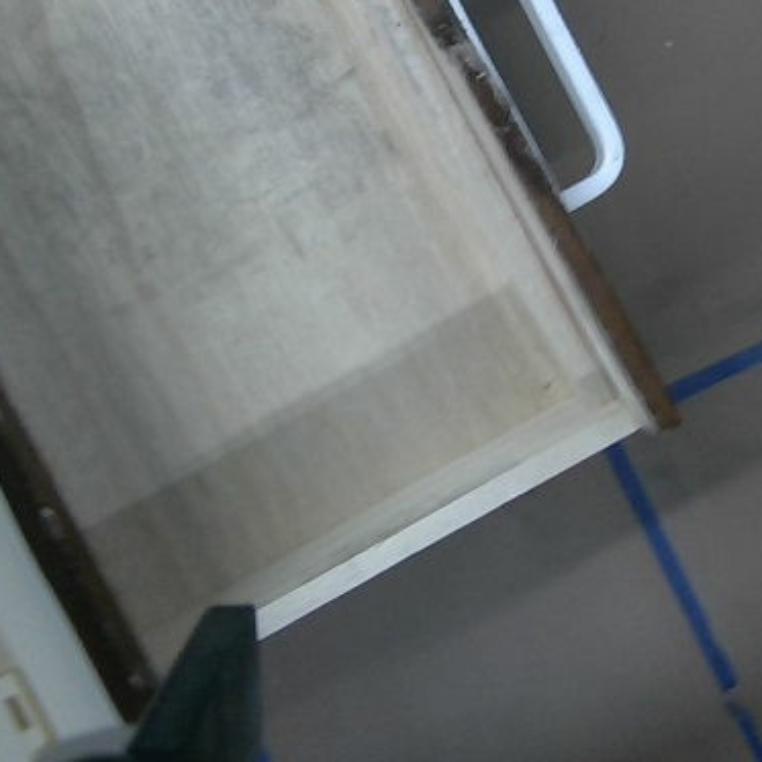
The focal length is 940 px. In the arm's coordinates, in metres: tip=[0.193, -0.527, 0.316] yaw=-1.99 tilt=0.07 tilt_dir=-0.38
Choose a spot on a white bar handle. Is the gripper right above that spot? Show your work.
White bar handle: pixel (562, 62)
Going straight down, the gripper lands at: (506, 414)
Error right in the image ≈ 0.019 m
Error up in the image ≈ 0.125 m
Image right, in the arm's axes = (cos(yaw), sin(yaw)) = (cos(-1.99), sin(-1.99)) = (-0.407, -0.913)
Image up, in the arm's axes = (-sin(yaw), cos(yaw)) = (0.913, -0.407)
Move = error right × image right + error up × image up = 0.019 × (-0.407, -0.913) + 0.125 × (0.913, -0.407) = (0.106, -0.068) m
New position = tip + move = (0.193, -0.527) + (0.106, -0.068) = (0.299, -0.595) m
Distance to move = √(0.106² + (-0.068)²) = 0.126 m
Lined up (within 0.02 m)? 0.126 ≥ 0.02, so no
